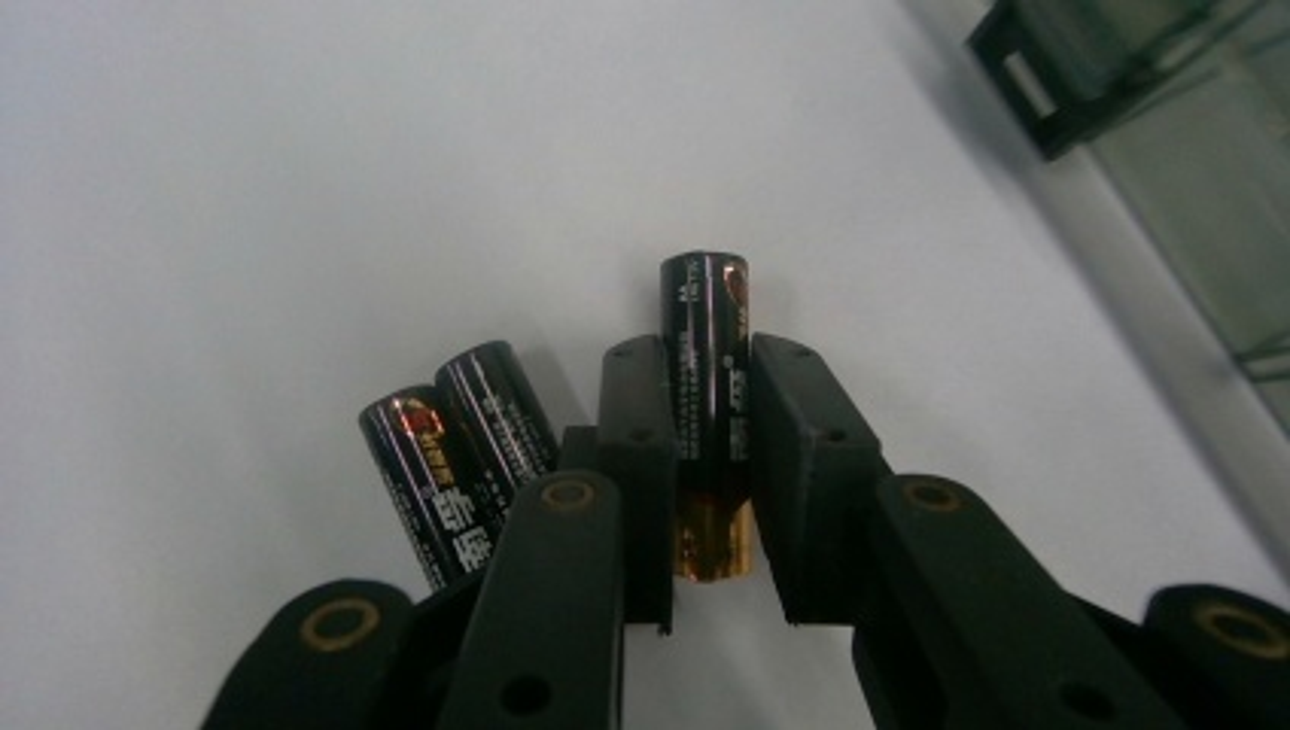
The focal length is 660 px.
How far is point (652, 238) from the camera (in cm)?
12.2
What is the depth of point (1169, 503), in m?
0.11
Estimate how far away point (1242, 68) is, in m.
0.09
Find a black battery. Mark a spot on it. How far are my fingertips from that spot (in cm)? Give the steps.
Where the fingertips would meet: at (696, 403), depth ≈ 11.2 cm
Black battery: at (482, 381), depth ≈ 10.4 cm
Forward = object depth − fingertip depth = 10.4 − 11.2 = -0.8 cm
Right of the fingertips ≈ -3.4 cm
Down from the fingertips ≈ -0.4 cm
Straight-line distance = √(forward² + right² + down²) = √((-0.8)² + (-3.4)² + (-0.4)²) = 3.5 cm
